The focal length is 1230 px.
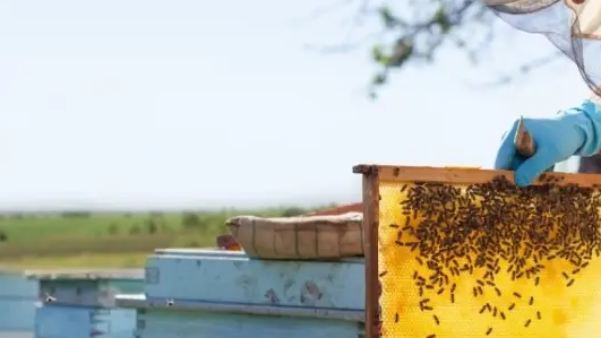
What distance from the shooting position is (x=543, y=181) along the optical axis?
3146 millimetres

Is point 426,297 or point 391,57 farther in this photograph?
point 391,57

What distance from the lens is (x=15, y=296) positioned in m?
5.96

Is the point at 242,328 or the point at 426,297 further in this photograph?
the point at 242,328

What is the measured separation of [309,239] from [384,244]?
81cm

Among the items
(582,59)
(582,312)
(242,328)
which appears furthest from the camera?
(242,328)

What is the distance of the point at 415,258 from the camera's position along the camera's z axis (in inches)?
120

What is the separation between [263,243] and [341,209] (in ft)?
1.06

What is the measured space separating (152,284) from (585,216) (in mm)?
1908

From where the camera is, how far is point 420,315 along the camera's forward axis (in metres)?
3.05

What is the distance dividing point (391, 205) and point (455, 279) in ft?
0.91

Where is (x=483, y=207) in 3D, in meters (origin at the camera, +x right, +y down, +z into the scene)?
(0.47, 0.10, 3.11)

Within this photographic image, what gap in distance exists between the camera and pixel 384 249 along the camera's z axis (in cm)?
299

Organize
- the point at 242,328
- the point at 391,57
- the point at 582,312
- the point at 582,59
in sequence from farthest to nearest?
1. the point at 391,57
2. the point at 242,328
3. the point at 582,312
4. the point at 582,59

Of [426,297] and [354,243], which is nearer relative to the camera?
[426,297]

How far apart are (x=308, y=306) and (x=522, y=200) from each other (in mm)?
968

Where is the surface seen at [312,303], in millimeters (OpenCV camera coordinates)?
(40, 422, 3857)

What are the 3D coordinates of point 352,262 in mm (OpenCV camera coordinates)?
(158, 286, 3730)

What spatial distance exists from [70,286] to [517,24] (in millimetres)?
3042

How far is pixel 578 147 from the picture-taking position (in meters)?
3.24

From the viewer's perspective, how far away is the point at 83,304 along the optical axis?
5.17 m

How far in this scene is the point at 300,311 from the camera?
12.8 feet

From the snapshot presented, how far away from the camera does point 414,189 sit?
3.01m
